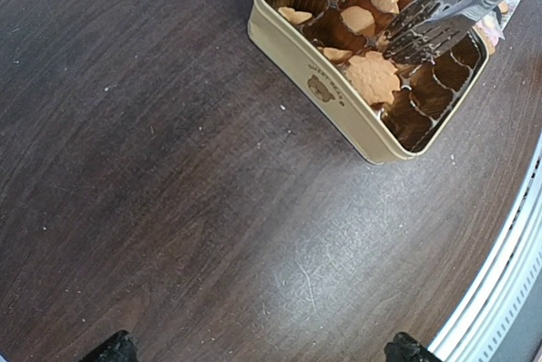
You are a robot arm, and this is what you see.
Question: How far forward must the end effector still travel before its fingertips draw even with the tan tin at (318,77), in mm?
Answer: 176 millimeters along the approach axis.

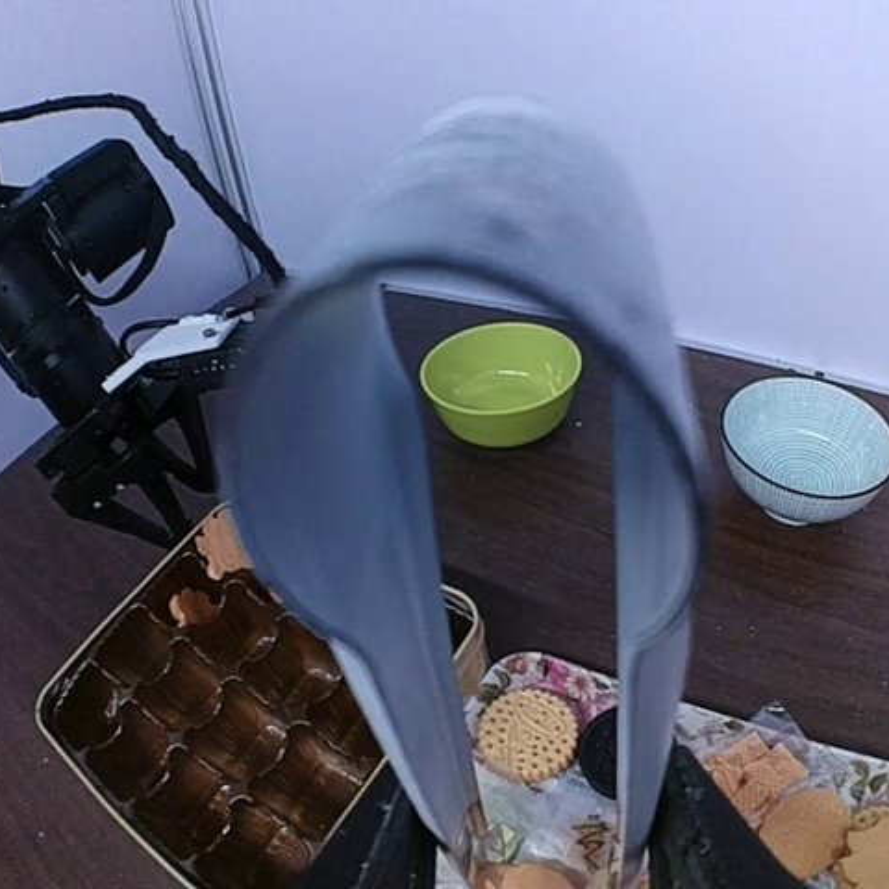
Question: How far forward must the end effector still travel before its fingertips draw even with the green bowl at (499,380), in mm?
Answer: 399 millimeters along the approach axis.

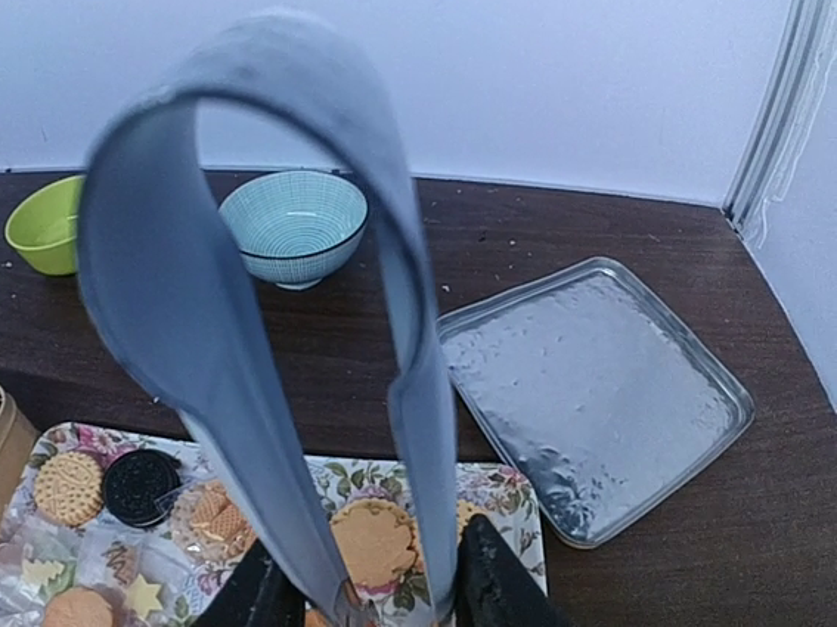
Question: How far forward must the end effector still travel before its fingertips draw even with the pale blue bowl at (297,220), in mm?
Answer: 323 millimeters along the approach axis.

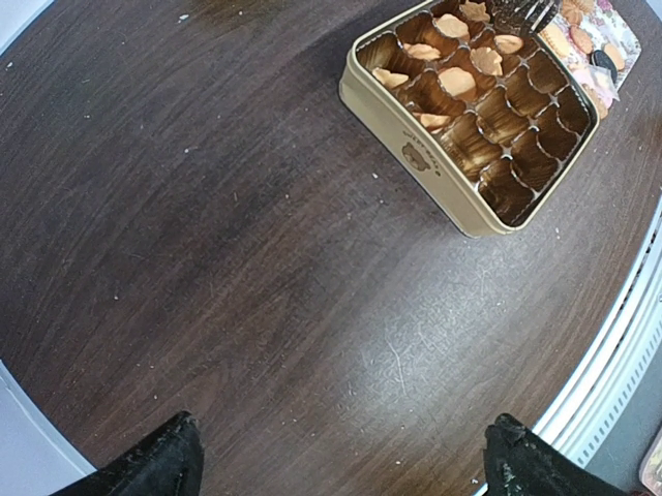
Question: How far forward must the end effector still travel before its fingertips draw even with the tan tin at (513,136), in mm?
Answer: 208 millimeters along the approach axis.

